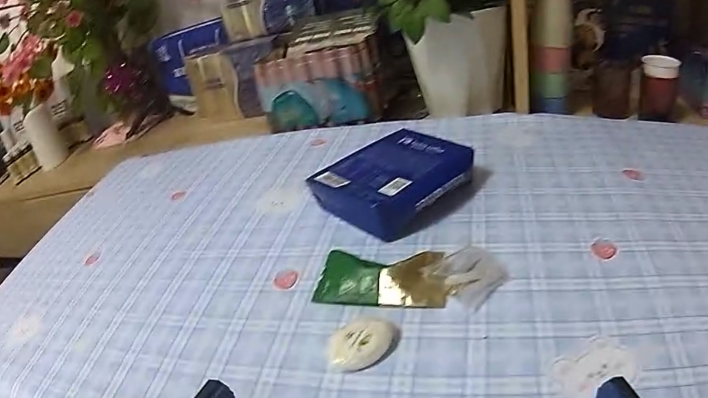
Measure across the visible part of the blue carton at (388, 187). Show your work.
Physical size ≈ 15.9 cm
Opposite edges: (337, 216), (463, 146)
Apparent size = √((463 - 337)² + (216 - 146)²) = 144 px
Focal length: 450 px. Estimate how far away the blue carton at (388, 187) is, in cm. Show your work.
Depth = focal length × physical size / apparent size = 450 × 15.9 / 144 = 49.7 cm
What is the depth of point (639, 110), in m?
0.67
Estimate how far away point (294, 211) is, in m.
0.51
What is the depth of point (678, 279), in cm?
35.1
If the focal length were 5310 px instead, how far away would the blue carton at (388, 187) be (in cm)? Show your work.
Depth = focal length × physical size / apparent size = 5310 × 15.9 / 144 = 586.3 cm
